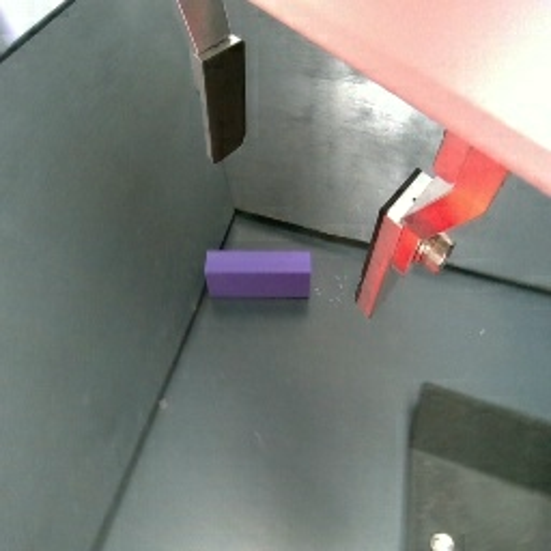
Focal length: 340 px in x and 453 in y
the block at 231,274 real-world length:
0.099m.
